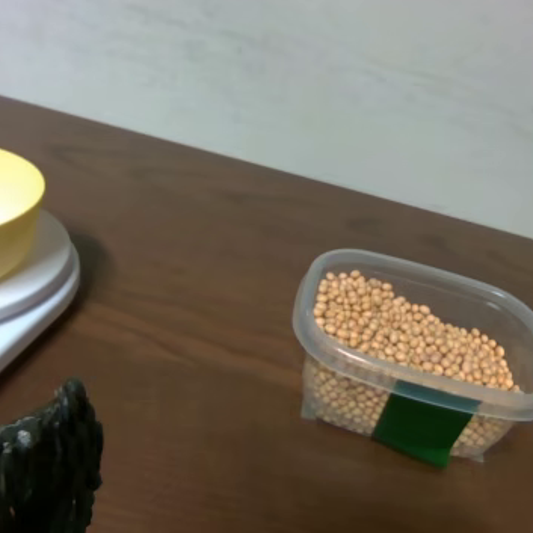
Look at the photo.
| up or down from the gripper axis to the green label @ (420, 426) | Down. |
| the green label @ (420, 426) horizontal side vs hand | Right. |
